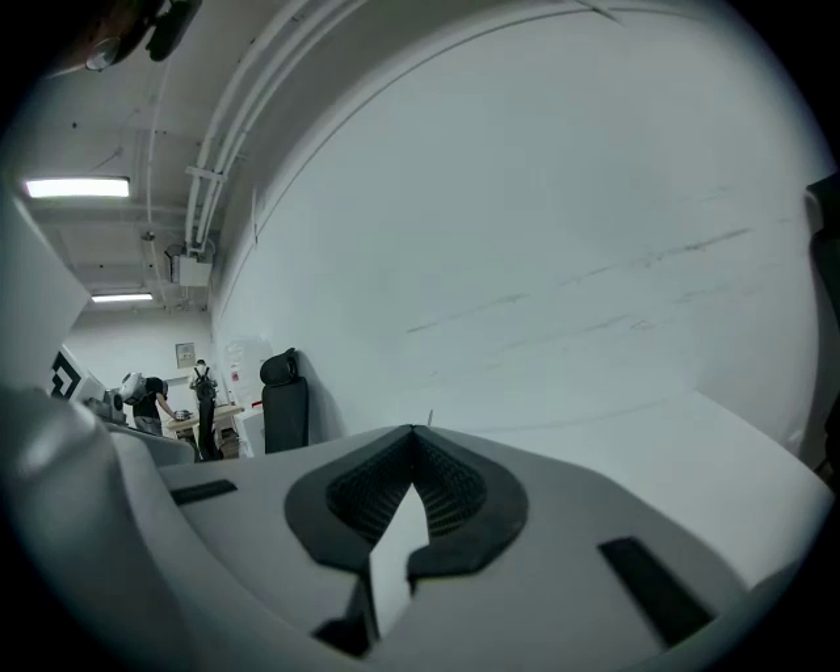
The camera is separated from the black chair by eighty-five centimetres.
